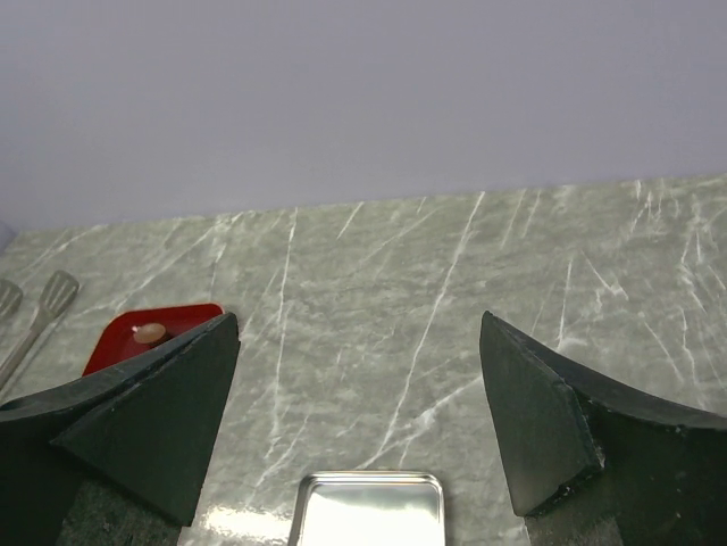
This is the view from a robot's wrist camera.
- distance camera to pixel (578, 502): 3.0 in.
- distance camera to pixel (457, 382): 15.4 in.
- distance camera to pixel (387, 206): 21.7 in.
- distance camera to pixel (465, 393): 15.1 in.
